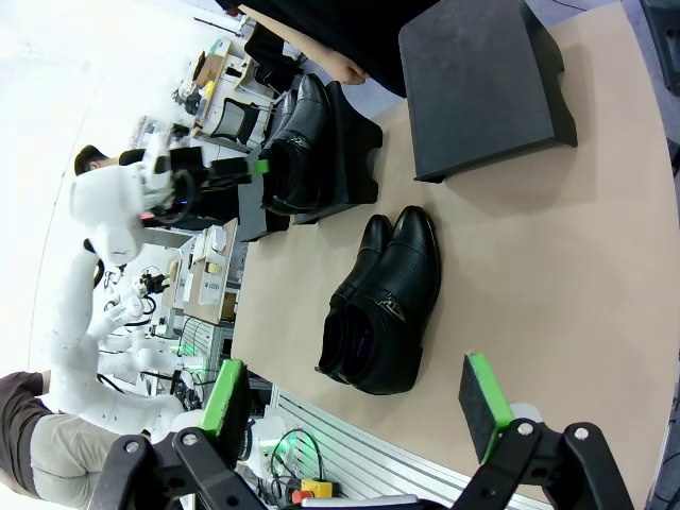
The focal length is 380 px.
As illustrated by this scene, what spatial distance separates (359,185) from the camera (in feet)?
2.22

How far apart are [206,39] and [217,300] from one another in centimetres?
467.4

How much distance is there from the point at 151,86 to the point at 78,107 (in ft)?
3.96

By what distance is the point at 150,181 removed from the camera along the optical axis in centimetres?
54.6

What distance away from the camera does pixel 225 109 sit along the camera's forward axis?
4055 millimetres

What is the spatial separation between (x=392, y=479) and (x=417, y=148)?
612 mm

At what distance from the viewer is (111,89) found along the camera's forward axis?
15.092ft

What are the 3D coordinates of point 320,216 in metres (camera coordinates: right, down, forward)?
(-0.042, -0.096, 0.781)

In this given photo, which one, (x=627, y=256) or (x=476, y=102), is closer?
(x=627, y=256)

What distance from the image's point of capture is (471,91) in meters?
0.42

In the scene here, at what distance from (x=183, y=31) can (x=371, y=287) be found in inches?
230.26

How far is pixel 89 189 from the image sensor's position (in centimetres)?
50.9

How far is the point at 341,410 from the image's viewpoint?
25.33 inches

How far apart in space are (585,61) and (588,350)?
34.4cm

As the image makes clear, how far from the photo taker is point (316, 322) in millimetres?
786

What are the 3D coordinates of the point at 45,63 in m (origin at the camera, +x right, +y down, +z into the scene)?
(-4.331, -2.925, 3.839)

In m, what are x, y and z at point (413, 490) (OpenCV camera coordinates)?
(0.135, 0.423, 0.619)

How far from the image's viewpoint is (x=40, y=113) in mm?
3858

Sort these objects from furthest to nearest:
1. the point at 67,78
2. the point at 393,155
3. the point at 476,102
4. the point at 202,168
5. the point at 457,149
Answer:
the point at 67,78 > the point at 393,155 > the point at 202,168 > the point at 457,149 > the point at 476,102

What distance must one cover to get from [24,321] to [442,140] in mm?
5123

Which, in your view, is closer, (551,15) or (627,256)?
(627,256)

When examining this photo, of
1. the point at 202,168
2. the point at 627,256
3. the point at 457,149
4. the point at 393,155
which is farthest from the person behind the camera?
the point at 393,155

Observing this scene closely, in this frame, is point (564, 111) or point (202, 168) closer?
point (564, 111)
